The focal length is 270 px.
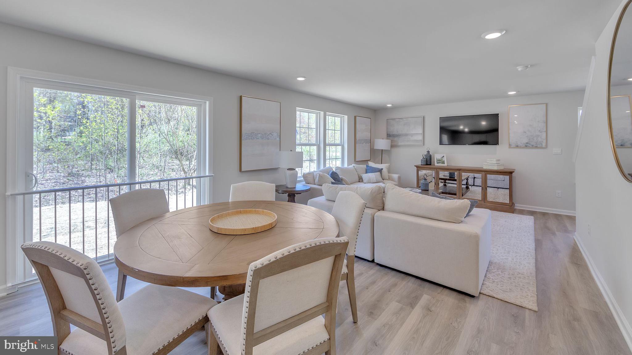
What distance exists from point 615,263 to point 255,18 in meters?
3.34

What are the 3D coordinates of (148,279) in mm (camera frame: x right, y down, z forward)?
(-688, 418, 1107)

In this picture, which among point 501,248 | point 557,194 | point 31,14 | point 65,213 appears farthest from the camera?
point 557,194

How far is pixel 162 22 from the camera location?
2.23 metres

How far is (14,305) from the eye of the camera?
211 cm

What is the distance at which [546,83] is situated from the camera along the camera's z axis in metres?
4.25

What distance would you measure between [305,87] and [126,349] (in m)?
4.26

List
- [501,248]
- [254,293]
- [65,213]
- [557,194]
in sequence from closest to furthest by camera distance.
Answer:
[254,293]
[65,213]
[501,248]
[557,194]

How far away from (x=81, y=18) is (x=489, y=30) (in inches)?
134

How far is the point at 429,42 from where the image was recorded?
8.67 ft

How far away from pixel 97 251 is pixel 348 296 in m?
2.65

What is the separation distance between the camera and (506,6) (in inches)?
77.6

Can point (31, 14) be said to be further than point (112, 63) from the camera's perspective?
No

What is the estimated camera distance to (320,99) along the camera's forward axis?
18.1 feet

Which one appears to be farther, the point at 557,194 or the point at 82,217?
the point at 557,194

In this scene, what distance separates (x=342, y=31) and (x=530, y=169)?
504 centimetres

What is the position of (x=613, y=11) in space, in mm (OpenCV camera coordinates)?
(2251, -1253, 2037)

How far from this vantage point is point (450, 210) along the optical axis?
2.38 metres

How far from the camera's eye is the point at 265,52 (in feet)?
9.69

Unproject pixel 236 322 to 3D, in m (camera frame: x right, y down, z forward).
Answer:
(-0.36, 0.65, 1.20)

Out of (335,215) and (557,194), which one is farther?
(557,194)

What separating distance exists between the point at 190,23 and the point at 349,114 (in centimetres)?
451

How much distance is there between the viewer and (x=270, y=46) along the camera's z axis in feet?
9.08
